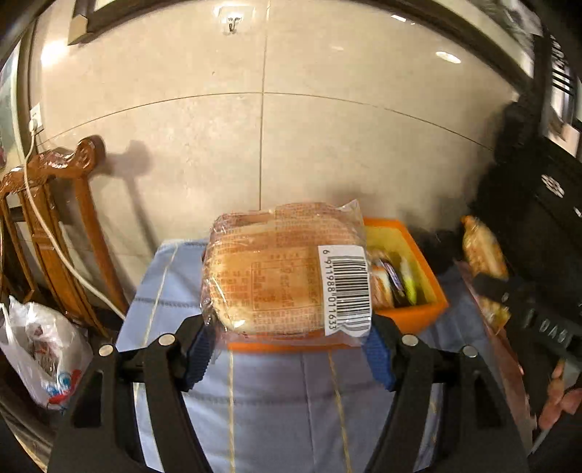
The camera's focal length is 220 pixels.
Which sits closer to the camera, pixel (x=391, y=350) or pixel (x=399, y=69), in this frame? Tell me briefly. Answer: That's pixel (x=391, y=350).
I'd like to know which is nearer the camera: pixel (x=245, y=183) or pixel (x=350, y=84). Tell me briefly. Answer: Looks like pixel (x=350, y=84).
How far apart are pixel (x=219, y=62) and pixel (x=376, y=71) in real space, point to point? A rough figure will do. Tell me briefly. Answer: 0.26 m or so.
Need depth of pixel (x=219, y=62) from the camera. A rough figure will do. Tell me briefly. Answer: Pixel (x=219, y=62) sits about 0.26 m away.
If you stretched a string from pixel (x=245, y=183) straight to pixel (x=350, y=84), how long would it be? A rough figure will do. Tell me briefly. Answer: It's about 0.27 m.
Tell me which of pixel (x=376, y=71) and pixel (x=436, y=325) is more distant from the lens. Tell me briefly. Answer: Pixel (x=436, y=325) is farther.
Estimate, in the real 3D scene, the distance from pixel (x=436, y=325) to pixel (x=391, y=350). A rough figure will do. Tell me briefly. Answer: The distance is about 0.43 m.
